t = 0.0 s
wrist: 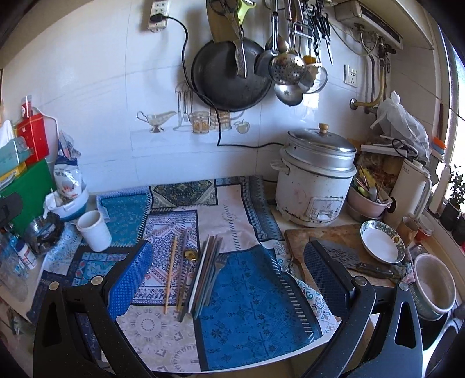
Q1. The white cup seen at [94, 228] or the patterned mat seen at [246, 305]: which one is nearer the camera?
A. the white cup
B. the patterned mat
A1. B.

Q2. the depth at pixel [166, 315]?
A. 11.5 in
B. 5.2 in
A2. A.

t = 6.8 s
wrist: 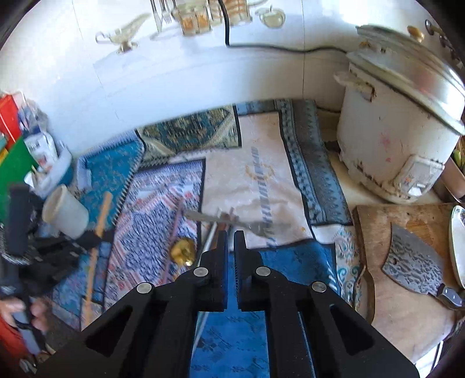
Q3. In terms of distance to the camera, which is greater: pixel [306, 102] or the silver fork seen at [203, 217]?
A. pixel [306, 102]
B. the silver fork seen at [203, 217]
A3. A.

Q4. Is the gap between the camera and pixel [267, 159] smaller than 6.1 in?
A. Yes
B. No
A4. B.

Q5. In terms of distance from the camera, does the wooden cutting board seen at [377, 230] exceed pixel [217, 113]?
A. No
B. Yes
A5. A.

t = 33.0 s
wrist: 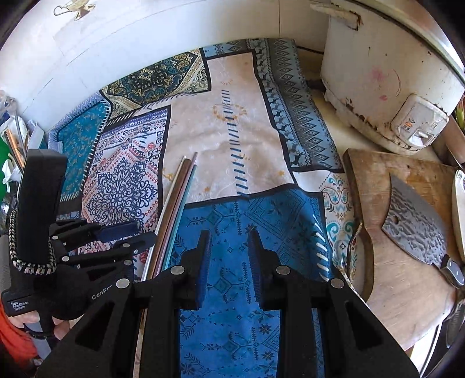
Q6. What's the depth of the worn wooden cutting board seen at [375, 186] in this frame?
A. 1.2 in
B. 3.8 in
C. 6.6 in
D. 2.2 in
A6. C.

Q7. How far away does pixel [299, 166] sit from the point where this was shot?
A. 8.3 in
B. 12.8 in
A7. A.

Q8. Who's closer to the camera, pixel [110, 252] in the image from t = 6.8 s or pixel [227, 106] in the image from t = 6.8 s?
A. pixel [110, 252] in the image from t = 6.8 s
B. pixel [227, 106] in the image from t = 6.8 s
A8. A.

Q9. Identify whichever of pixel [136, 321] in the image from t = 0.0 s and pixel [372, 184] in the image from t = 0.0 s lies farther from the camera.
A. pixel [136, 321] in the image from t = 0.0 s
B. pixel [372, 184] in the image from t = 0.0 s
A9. B.

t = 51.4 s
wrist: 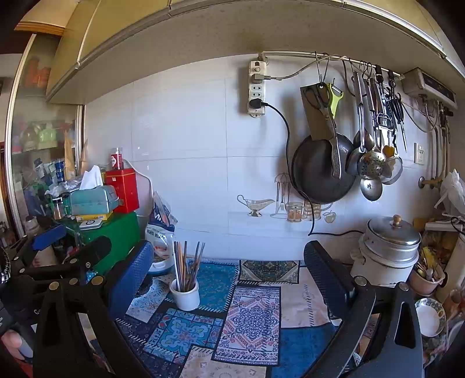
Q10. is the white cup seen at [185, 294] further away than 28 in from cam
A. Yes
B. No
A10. B.

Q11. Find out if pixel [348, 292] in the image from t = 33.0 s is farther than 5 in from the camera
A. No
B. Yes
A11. A.

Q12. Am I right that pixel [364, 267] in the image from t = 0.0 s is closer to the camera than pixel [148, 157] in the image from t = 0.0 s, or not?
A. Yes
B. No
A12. A.

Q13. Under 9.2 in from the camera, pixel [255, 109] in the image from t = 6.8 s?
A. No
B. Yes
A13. A.

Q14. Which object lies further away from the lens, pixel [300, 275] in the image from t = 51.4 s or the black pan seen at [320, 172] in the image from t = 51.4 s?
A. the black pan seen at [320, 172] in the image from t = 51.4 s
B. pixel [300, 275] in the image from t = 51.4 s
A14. B.

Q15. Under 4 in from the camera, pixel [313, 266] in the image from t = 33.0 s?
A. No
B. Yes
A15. A.

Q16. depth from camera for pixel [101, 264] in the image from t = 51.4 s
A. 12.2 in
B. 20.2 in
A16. B.

